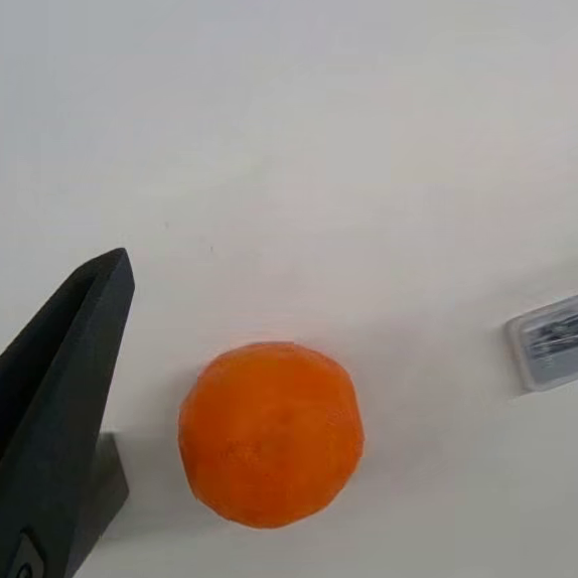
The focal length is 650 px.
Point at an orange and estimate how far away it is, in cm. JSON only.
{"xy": [270, 422], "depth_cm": 23.4}
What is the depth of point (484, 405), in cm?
31.6
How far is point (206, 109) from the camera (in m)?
0.30
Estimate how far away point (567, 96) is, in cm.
31.7
